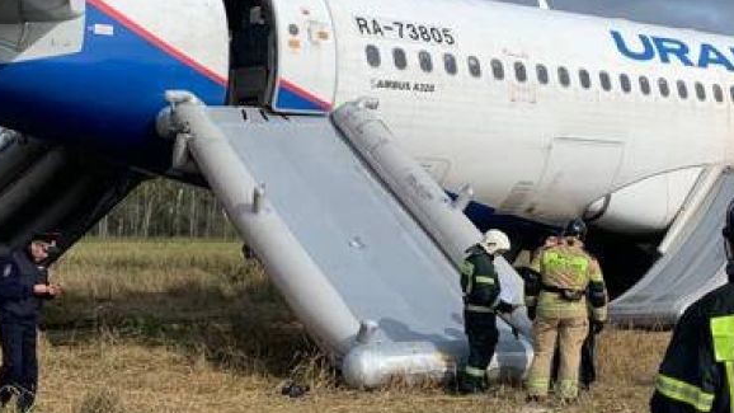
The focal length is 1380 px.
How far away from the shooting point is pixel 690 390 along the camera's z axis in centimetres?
359

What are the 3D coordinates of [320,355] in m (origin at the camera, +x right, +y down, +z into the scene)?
(-0.40, 1.27, 11.88)

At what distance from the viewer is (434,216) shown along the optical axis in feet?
41.2

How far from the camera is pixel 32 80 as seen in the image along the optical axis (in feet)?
39.8

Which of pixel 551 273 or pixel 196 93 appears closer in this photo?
pixel 551 273

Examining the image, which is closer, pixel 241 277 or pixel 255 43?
pixel 255 43

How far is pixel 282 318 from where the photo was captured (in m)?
16.9

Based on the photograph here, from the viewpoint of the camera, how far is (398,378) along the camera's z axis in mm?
10786

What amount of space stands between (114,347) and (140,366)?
0.87 m

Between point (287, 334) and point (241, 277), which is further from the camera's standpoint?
point (241, 277)

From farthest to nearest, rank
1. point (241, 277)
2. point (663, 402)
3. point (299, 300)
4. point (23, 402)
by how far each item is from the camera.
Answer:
point (241, 277) → point (299, 300) → point (23, 402) → point (663, 402)

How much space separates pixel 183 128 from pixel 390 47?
278 cm

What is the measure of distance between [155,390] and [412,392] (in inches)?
81.6

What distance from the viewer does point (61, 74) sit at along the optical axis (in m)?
12.2

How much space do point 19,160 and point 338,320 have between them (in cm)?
543

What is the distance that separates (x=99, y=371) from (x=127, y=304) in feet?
21.9

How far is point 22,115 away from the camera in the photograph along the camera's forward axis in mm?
12380

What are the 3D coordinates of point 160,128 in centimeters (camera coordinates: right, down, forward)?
(-190, -72, 1272)

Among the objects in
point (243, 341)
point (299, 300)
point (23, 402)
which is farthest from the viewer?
point (243, 341)

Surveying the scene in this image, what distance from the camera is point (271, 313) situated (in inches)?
699

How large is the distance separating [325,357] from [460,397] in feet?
4.57

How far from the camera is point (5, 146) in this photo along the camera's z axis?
15098 mm

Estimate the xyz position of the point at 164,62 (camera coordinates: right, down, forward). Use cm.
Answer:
(-187, -133, 1274)
